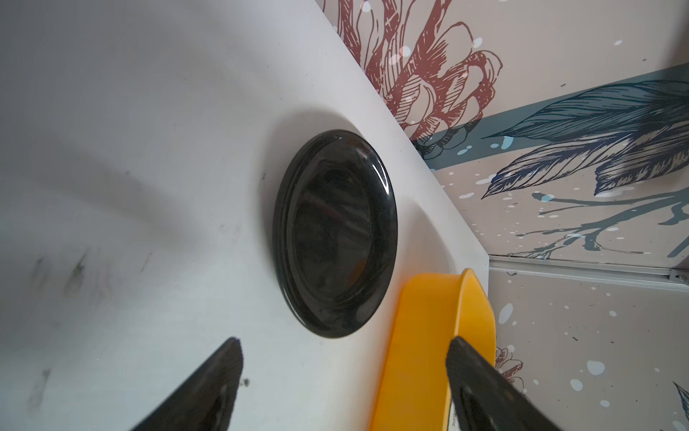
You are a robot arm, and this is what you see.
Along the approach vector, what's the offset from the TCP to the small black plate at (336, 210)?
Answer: ~0.117 metres.
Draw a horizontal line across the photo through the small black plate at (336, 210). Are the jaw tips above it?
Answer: No.
